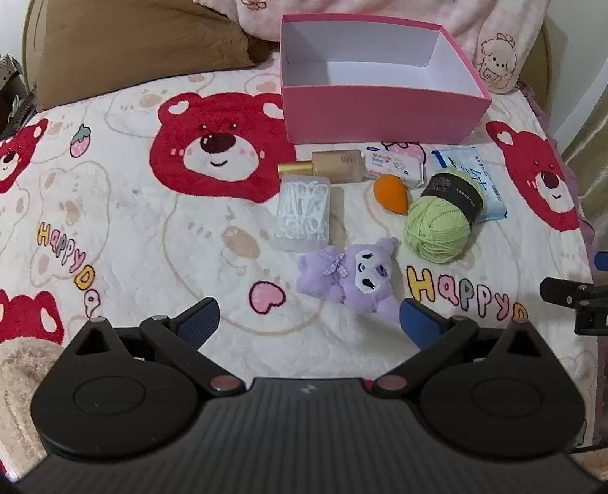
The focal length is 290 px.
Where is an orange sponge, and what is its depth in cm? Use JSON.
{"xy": [391, 193], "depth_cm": 33.0}
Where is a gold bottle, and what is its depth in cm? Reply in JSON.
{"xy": [334, 165], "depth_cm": 34.6}
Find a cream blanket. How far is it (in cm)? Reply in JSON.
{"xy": [151, 228], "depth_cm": 32.8}
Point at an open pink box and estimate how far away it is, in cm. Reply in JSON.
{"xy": [380, 114], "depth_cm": 33.0}
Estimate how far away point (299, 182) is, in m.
0.333
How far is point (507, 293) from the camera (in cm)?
29.4
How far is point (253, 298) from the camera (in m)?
0.296
